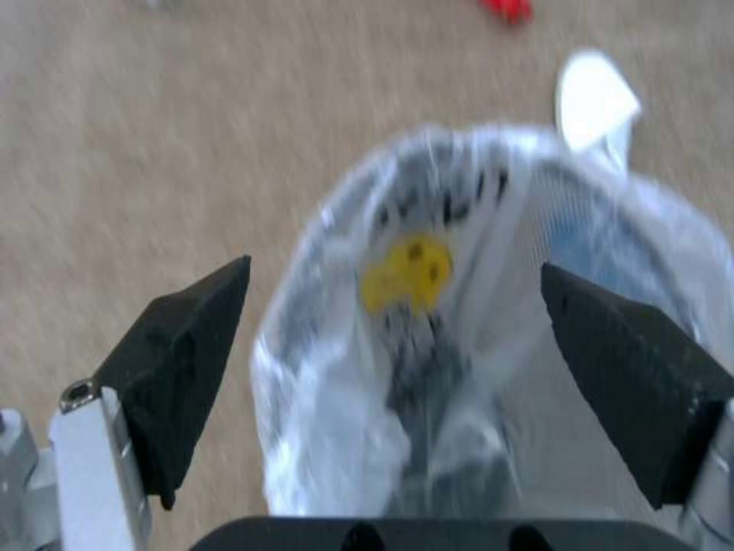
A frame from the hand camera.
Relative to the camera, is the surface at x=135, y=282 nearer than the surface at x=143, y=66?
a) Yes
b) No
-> a
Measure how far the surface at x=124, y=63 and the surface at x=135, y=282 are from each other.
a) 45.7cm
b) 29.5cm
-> b
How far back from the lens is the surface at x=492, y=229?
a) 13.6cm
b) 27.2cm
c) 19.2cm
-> b
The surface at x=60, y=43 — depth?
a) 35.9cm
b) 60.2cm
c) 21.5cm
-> b
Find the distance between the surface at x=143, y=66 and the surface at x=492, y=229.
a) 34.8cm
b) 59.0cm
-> b
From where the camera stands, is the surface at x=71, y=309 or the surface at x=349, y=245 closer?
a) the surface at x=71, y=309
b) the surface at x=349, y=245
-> b
